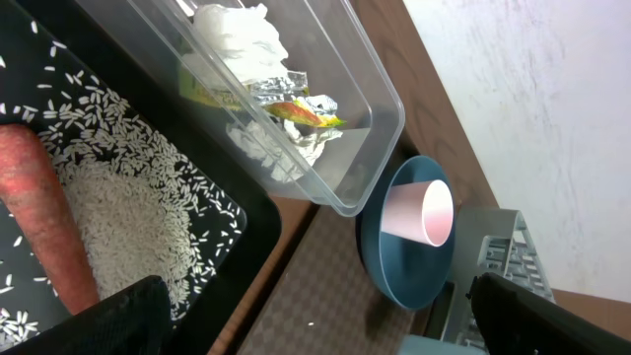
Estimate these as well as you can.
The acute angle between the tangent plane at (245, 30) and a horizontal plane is 13°.
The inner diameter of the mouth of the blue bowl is 0.189 meters.
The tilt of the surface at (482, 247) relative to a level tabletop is 77°.
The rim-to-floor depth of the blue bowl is 0.042 meters.
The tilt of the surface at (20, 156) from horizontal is 7°.
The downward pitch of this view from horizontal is 46°.
